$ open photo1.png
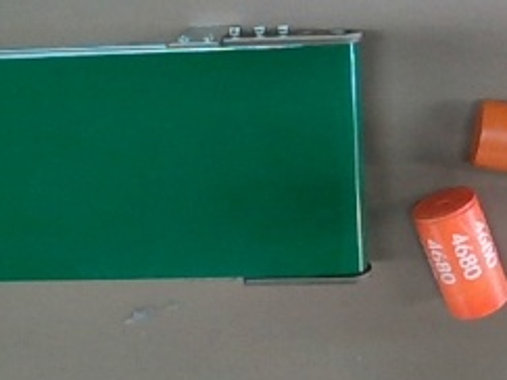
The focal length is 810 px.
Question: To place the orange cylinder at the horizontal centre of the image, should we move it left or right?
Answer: Left

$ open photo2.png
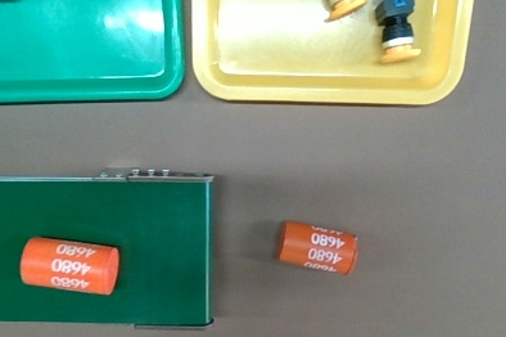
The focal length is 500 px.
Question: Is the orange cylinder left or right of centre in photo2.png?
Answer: Left

